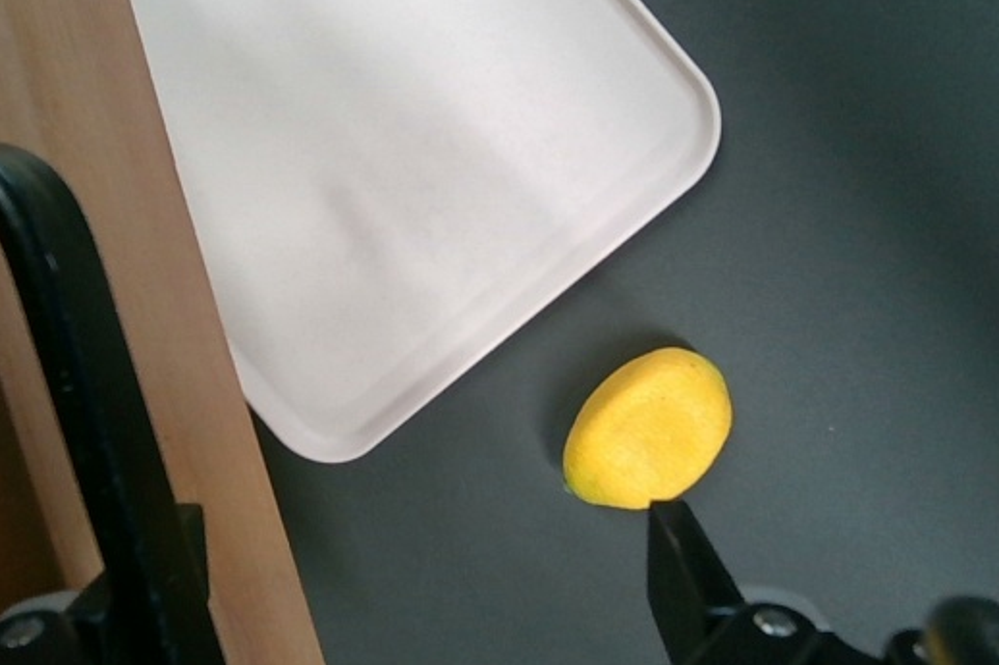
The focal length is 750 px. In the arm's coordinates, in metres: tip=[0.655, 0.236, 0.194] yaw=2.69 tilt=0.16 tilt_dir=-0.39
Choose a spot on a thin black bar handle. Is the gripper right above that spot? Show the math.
Thin black bar handle: pixel (56, 336)
Spot straight below the gripper: (516, 311)
Error right in the image ≈ -0.038 m
Error up in the image ≈ 0.051 m (as if seen from straight overhead; perspective puts the point's pixel below the landing spot)
Image right, in the arm's axes = (cos(yaw), sin(yaw)) = (cos(2.69), sin(2.69)) = (-0.900, 0.436)
Image up, in the arm's axes = (-sin(yaw), cos(yaw)) = (-0.436, -0.900)
Move = error right · image right + error up · image up = -0.038 · (-0.900, 0.436) + 0.051 · (-0.436, -0.900) = (0.012, -0.062) m
New position = tip + move = (0.655, 0.236) + (0.012, -0.062) = (0.667, 0.174) m
Length of the move = √(0.012² + (-0.062)²) = 0.063 m
Lined up (within 0.02 m)? 0.063 ≥ 0.02, so no
